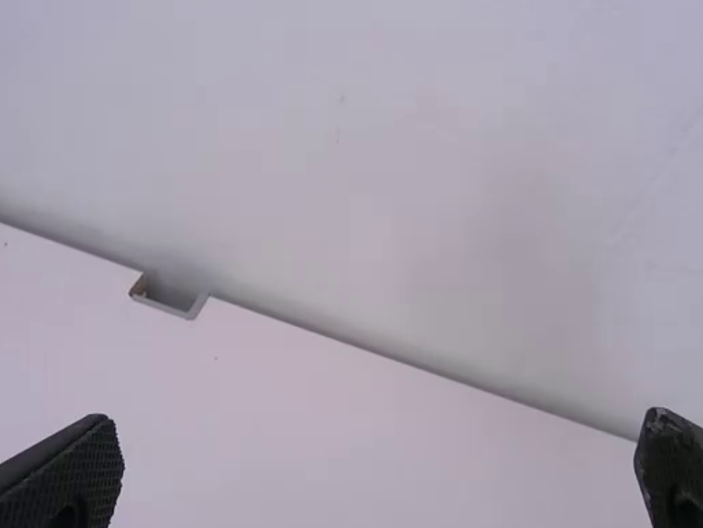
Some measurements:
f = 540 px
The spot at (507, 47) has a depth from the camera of 30.4 cm.
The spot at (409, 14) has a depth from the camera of 30.7 cm.
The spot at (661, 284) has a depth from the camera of 38.5 cm.
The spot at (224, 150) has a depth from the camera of 41.5 cm.
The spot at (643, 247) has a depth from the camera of 36.8 cm.
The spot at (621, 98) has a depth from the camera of 30.4 cm.
